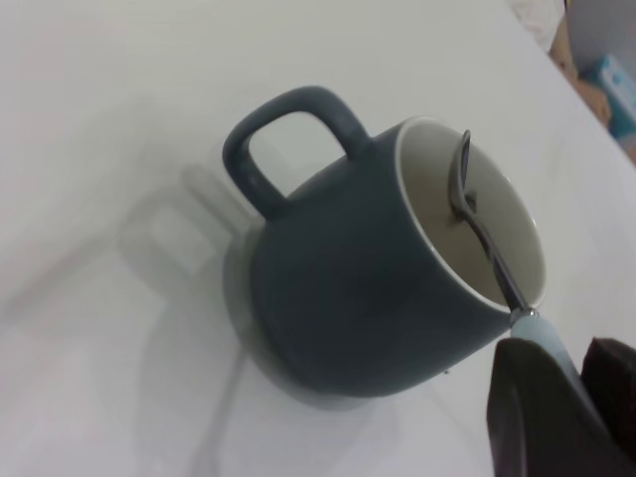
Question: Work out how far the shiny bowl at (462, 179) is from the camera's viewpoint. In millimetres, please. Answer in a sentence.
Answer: Its depth is about 231 mm.

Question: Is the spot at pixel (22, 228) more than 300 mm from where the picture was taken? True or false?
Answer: false

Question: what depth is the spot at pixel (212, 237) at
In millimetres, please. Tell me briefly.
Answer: 250 mm or so.

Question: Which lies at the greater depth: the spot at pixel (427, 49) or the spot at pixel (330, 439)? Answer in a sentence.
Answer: The spot at pixel (427, 49) is the more distant one.

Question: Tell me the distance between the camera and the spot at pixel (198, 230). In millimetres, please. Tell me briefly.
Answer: Close to 247 mm.

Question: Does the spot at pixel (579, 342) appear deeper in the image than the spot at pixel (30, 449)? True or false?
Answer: true

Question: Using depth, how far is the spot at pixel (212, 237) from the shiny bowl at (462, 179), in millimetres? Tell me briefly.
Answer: 103 mm or so.

